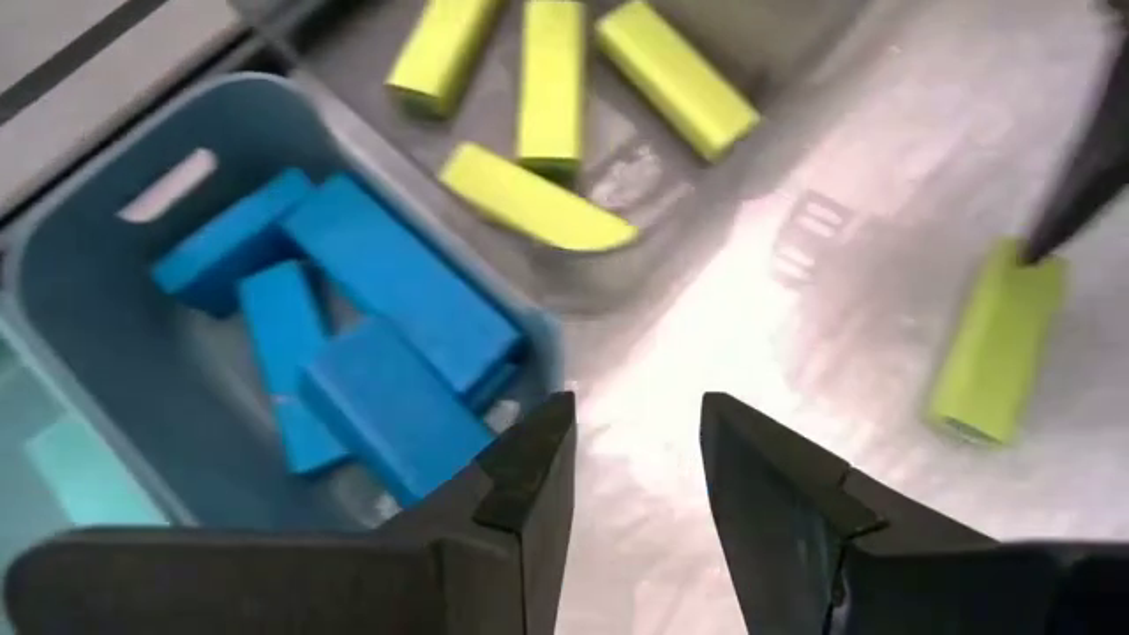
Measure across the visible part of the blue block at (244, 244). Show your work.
Actual span: about 5.9 cm
Opposite edges: (180, 300), (312, 186)
Apparent span = sqrt((312 - 180)^2 + (300 - 186)^2) = 174 px
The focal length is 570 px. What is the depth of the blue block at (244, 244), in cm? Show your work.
Depth = focal length * actual span / apparent span = 570 * 5.9 / 174 = 19.3 cm
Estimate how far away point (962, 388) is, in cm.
20.2
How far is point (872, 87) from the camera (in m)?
0.250
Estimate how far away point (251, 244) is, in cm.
19.9
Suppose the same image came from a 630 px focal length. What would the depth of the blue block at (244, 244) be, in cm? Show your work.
Depth = focal length * actual span / apparent span = 630 * 5.9 / 174 = 21.4 cm
